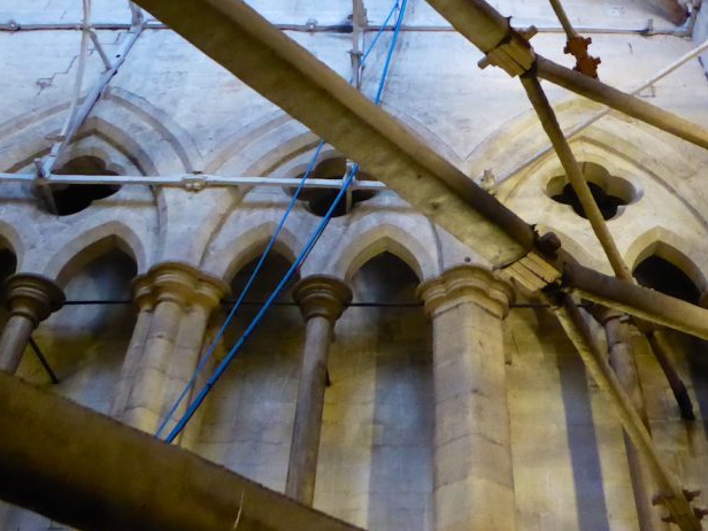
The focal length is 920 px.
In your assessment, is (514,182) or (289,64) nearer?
(289,64)

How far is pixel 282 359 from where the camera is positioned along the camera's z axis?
6558 millimetres

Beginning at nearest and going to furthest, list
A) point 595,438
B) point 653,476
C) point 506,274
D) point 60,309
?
point 506,274 → point 653,476 → point 595,438 → point 60,309

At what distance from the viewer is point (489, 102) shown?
24.0 feet

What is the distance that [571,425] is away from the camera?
5.97 metres

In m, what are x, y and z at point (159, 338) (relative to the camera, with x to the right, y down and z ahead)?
(-1.18, 0.44, 5.80)

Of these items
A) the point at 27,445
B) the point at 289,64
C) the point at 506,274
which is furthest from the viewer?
the point at 506,274

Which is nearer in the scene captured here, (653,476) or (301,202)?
(653,476)

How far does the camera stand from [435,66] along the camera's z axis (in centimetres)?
776

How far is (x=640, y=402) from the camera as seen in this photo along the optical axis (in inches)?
208

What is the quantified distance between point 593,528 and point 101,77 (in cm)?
523

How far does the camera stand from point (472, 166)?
669 cm

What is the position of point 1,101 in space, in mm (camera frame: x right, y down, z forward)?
(-2861, -1342, 7694)

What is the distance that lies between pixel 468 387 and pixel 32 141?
13.5 ft

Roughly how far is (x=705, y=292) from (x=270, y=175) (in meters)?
3.26

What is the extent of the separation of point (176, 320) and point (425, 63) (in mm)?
3264

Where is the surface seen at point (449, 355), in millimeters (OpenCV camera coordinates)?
(571, 532, 5495)

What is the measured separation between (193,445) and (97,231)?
5.62 feet

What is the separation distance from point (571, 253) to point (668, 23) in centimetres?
331

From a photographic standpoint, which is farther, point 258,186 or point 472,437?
point 258,186

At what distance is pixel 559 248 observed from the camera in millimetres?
3769

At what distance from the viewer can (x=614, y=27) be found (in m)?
8.09

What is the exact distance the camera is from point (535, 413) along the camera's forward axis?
6.06 metres
